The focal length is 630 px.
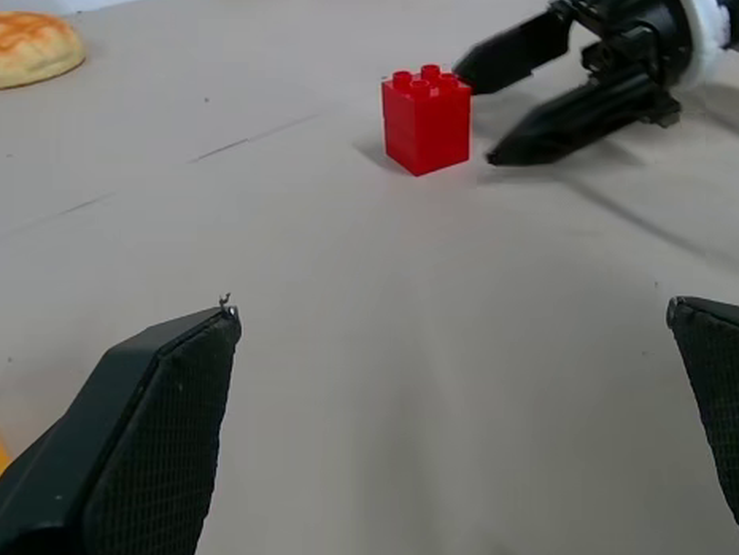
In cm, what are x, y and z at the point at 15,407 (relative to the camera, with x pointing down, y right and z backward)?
(4.1, -11.0, -19.8)

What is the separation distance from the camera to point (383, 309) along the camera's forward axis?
22.5 cm

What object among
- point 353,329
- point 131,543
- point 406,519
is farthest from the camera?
point 353,329

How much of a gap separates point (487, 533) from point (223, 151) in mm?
255

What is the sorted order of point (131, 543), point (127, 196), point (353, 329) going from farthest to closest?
point (127, 196), point (353, 329), point (131, 543)

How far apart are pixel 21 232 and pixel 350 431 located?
196 mm

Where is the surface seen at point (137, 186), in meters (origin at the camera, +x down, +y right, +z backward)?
(-0.044, -0.114, -0.314)

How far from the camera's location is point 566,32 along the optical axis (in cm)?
32.4

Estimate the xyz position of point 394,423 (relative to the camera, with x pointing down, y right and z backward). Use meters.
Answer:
(0.043, 0.008, -0.182)

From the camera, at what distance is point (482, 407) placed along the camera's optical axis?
18.3 cm

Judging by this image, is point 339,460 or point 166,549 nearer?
point 166,549

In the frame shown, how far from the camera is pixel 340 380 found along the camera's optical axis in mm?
198

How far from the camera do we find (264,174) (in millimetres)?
318

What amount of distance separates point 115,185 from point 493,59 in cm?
20.6

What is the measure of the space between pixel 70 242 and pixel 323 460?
171mm

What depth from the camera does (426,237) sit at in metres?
0.26

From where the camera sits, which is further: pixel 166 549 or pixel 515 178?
pixel 515 178

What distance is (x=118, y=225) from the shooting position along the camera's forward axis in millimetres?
287

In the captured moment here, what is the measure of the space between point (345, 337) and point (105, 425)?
0.15 meters

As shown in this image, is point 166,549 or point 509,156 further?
point 509,156

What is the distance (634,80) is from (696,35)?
0.04 metres

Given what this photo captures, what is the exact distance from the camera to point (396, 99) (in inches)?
11.47

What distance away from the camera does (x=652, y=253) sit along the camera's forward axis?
0.777ft
